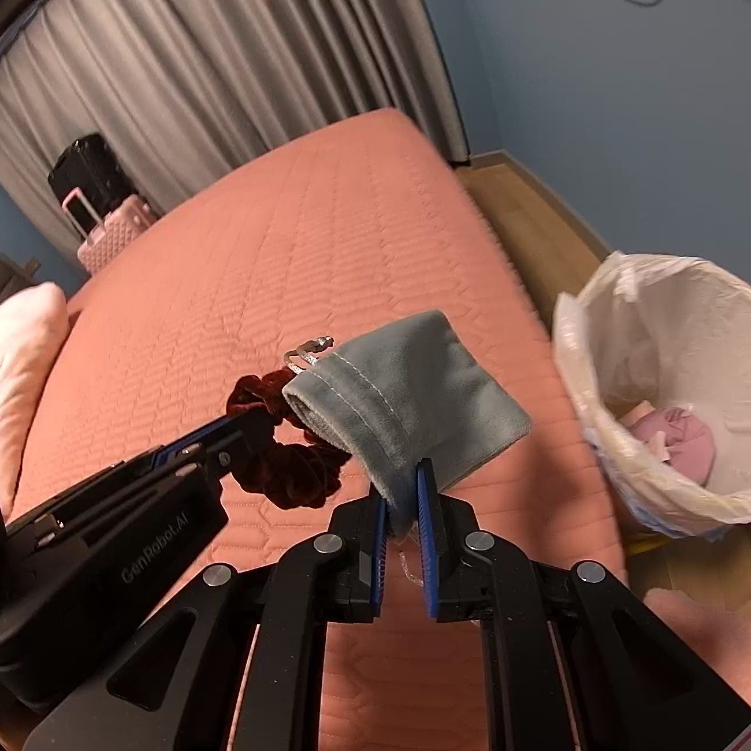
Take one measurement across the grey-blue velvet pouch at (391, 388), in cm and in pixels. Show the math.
Physical size ≈ 6.5 cm
Endpoints: (351, 339), (464, 478)
Size in pixels = √((464 − 351)² + (478 − 339)²) = 179 px
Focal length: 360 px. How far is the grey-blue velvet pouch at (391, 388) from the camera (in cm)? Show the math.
Distance = focal length × physical size / size in pixels = 360 × 6.5 / 179 = 13.1 cm
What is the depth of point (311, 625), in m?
0.053
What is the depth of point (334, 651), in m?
0.188
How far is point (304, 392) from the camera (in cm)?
11.2
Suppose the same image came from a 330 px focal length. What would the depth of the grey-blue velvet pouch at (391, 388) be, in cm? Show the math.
Distance = focal length × physical size / size in pixels = 330 × 6.5 / 179 = 12.0 cm
